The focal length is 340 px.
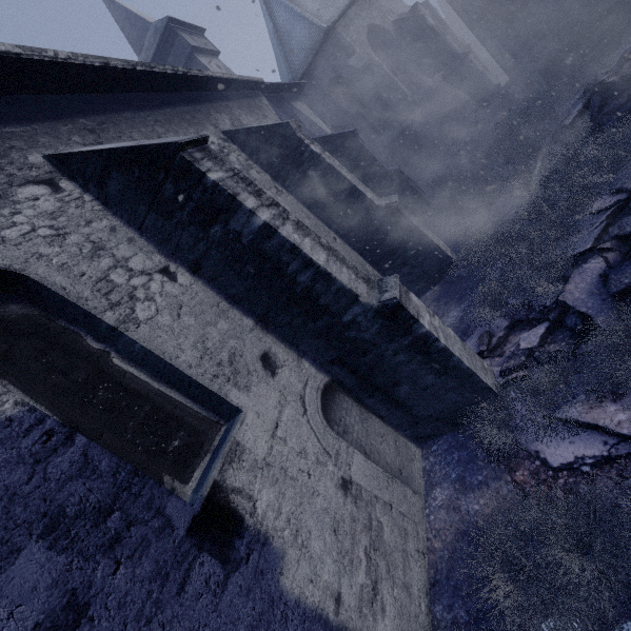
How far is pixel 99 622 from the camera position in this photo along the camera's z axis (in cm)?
201

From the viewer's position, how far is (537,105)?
9.71 m

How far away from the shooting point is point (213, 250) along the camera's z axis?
4.04 metres

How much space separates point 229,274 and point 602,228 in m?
4.97

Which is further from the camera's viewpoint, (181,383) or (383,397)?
(383,397)

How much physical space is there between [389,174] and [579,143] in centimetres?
535

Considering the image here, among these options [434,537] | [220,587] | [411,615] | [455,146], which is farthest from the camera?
[455,146]

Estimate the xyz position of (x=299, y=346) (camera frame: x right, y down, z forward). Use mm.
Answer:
(-223, 423, 4640)

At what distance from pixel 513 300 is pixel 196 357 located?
4.90 meters

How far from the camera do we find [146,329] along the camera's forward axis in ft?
11.0

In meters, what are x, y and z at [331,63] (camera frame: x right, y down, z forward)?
(0.71, -11.66, 15.67)

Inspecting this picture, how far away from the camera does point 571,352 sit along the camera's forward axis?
415 cm

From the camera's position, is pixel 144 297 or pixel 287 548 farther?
pixel 144 297

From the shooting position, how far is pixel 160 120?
5.94 m

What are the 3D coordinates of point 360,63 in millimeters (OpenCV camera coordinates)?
(1992, -11174, 15044)

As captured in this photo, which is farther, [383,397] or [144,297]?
[383,397]

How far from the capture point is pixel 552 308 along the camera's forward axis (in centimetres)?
475

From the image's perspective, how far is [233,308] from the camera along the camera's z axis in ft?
14.3

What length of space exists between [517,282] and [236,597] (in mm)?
5455

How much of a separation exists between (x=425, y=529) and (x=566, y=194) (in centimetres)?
589

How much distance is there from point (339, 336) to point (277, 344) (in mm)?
833

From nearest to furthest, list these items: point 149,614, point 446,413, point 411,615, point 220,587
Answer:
point 149,614 < point 220,587 < point 411,615 < point 446,413

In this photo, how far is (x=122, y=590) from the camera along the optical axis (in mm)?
2154
